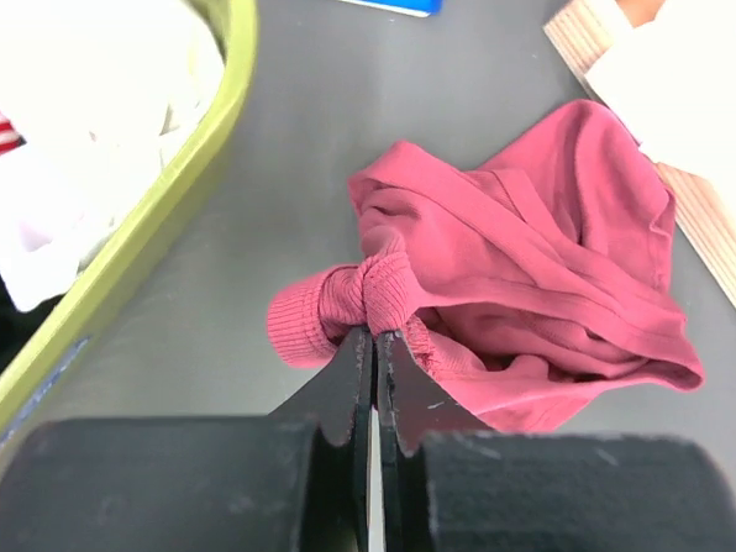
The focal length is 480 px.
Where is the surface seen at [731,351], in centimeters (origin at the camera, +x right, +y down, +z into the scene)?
(30.4, 6.3, 39.5)

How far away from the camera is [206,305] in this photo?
318mm

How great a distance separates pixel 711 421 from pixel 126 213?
455 mm

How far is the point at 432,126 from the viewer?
34.4 centimetres

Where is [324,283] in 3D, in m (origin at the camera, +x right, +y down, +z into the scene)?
(-0.013, 0.002, 0.144)

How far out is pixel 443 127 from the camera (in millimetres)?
346

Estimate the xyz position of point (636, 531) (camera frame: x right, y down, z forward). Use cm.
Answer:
(1.7, 1.6, 2.9)

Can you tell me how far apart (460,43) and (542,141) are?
0.093 m

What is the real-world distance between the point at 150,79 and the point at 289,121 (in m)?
0.136

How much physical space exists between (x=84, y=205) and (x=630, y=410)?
395mm

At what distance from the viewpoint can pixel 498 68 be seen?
13.88 inches

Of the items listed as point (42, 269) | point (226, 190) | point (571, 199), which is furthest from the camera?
point (571, 199)

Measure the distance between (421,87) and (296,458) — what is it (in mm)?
344

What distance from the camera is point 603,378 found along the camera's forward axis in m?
0.326

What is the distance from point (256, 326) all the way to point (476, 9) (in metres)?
0.277

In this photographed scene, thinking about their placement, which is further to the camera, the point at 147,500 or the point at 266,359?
the point at 266,359

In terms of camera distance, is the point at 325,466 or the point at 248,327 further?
the point at 248,327

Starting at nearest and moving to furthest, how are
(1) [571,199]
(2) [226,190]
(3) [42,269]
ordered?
(3) [42,269] → (2) [226,190] → (1) [571,199]

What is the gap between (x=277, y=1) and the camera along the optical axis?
1.059 feet

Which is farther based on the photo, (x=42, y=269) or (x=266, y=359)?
(x=266, y=359)

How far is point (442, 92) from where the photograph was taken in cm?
34.5

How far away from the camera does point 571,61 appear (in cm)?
35.4

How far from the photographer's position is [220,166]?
0.318 m
